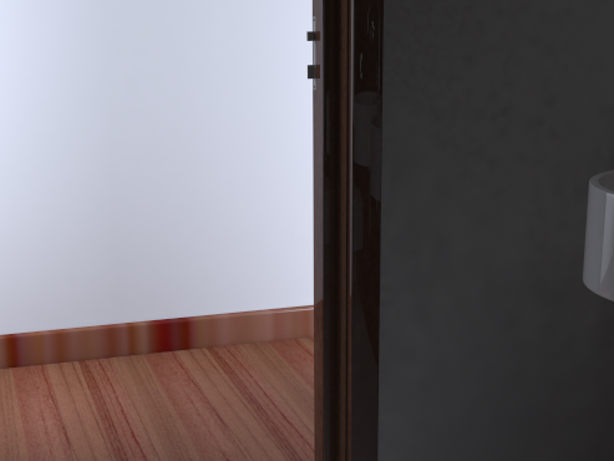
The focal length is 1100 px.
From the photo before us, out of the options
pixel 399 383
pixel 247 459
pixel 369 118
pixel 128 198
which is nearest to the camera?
pixel 369 118

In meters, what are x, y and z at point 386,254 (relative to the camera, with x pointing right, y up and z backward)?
(0.15, -0.05, -2.15)

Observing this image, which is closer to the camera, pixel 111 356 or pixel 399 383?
pixel 399 383

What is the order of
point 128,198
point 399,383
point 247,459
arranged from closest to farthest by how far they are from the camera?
point 399,383, point 247,459, point 128,198

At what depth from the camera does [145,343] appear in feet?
12.0

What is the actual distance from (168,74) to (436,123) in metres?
1.60

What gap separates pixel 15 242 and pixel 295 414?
1078 millimetres

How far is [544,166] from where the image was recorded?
222 centimetres

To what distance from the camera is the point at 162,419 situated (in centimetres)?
310

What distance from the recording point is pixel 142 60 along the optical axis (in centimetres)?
350

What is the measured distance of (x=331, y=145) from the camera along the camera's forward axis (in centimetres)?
215

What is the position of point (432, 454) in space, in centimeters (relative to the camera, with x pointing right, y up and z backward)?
(26, -46, -227)

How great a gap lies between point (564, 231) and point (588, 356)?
287mm

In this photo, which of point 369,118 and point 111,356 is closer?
point 369,118

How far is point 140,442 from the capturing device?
2.94m

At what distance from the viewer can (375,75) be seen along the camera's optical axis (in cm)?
206

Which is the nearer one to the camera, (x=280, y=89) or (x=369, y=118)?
(x=369, y=118)

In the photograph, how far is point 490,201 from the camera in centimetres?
219

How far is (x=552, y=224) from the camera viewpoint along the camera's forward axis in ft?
7.37

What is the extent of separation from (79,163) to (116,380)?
696mm

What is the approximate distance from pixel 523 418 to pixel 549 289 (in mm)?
280

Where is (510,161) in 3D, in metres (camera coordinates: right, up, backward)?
(0.40, 0.13, -2.19)

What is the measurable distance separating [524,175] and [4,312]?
1.96m
